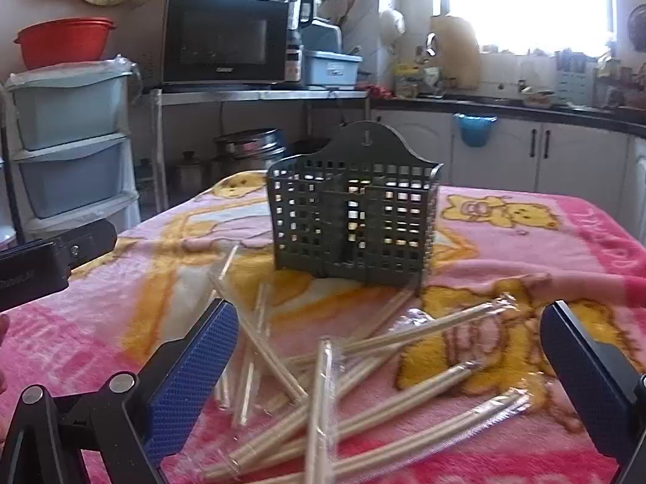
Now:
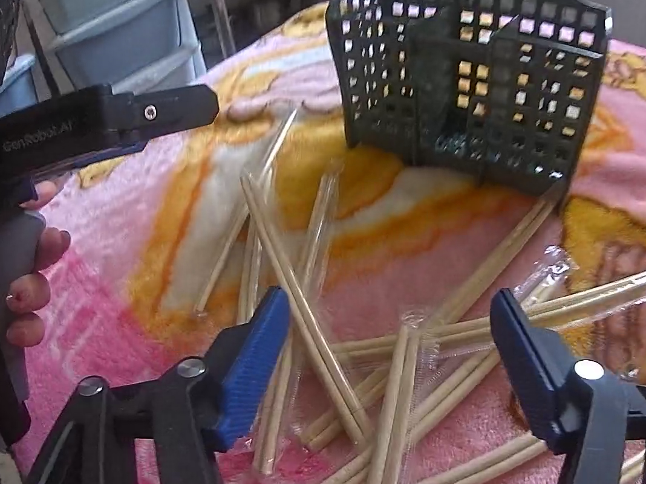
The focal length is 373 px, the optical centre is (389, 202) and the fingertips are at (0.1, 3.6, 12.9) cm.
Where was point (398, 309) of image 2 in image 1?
[317, 344]
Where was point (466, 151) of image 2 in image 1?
[355, 264]
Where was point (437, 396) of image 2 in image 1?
[345, 378]
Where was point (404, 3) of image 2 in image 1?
[313, 172]
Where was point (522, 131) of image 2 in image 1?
[389, 246]
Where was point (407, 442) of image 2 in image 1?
[331, 401]
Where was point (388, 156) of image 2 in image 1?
[303, 273]
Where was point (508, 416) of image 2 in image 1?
[393, 389]
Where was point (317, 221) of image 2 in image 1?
[261, 306]
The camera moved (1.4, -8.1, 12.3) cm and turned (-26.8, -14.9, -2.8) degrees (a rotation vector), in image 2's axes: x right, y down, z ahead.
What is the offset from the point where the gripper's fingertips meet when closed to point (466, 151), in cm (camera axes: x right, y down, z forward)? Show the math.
Same point in image 1: (355, 264)
Lens distortion: small
Without the rotation = (355, 264) rotated by (26.8, 14.9, 2.8) degrees = (456, 85)
Shift in y = 85 - 151 = -66 px
Pixels from centre = 85 - 202 = -117 px
Depth = (focal length * move down - pixels from centre * move ahead) / shift = (373 * (-8.1) - (-117) * 12.3) / (-66) = (-3021.3 - (-1439.1)) / (-66) = -1582.2 / (-66) = 24.0 cm
Right of the camera = (x - centre x) * depth / focal length = (466 - 389) * 24.0 / 373 = 5.0 cm
Down from the camera = (y - centre y) * depth / focal length = (151 - 202) * 24.0 / 373 = -3.3 cm
Offset = (right, down, depth) - fingertips = (5.0, -3.3, 24.0) - (0.1, 3.6, 12.9) = (4.9, -6.9, 11.1) cm
Between the fingers? no
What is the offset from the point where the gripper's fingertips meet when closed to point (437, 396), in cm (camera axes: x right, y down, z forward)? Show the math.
Same point in image 1: (345, 378)
Lens distortion: large, but it mostly cancels out here
Without the rotation = (345, 378) rotated by (26.8, 14.9, 2.8) degrees = (440, 192)
Shift in y = 192 - 396 = -204 px
Pixels from centre = 192 - 202 = -10 px
Depth = (focal length * move down - pixels from centre * move ahead) / shift = (373 * (-8.1) - (-10) * 12.3) / (-204) = (-3021.3 - (-123)) / (-204) = -2898.3 / (-204) = 14.2 cm
Right of the camera ~ 2.0 cm
Down from the camera ~ 8.2 cm
Offset = (right, down, depth) - fingertips = (2.0, 8.2, 14.2) - (0.1, 3.6, 12.9) = (1.9, 4.6, 1.3) cm
Between the fingers? no
